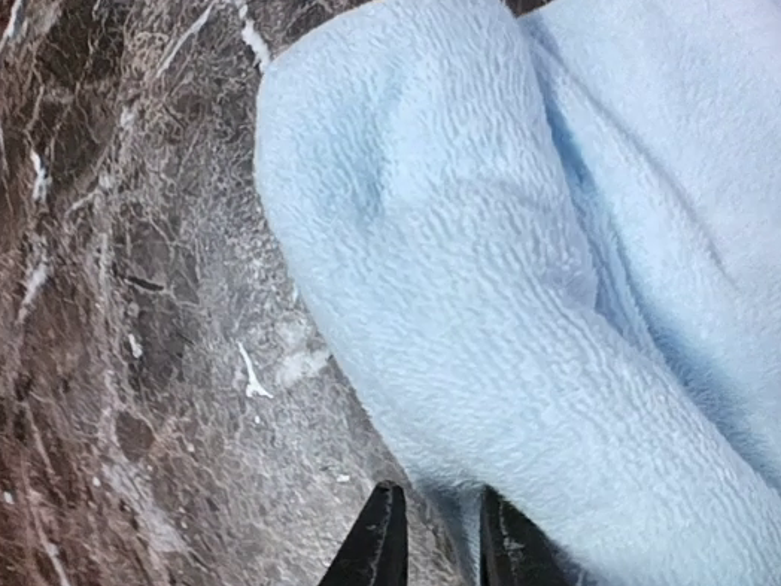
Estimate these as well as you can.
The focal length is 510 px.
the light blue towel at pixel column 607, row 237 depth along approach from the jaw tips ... 2.8 cm
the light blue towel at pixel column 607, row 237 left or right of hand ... right
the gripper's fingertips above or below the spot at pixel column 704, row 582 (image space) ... above
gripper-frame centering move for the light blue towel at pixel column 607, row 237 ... right by 3.3 cm and up by 4.5 cm
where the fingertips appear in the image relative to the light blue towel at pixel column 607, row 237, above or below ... below
